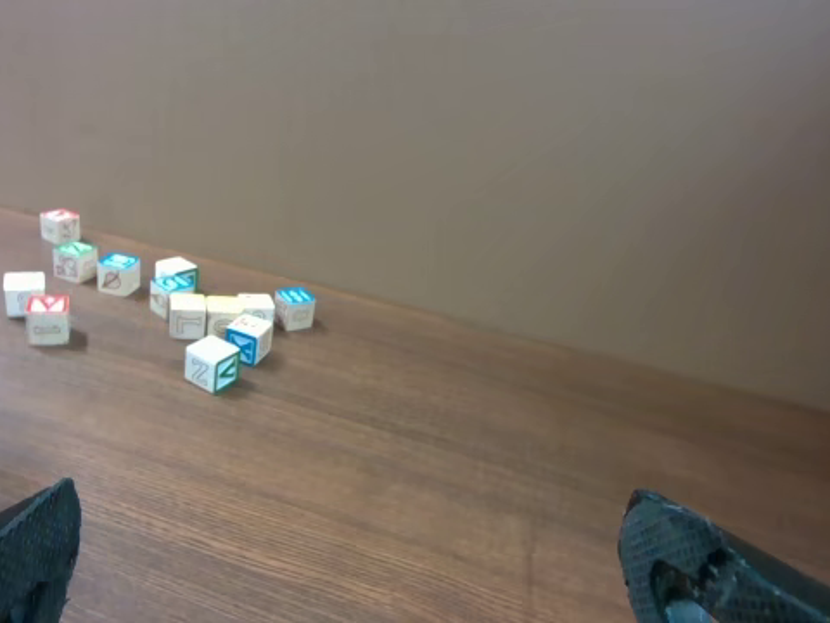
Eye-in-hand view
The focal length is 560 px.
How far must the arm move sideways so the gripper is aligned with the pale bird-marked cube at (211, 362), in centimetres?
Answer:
11 cm left
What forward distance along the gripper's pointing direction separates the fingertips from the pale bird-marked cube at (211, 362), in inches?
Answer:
12 in
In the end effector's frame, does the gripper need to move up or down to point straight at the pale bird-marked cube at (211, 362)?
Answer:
down
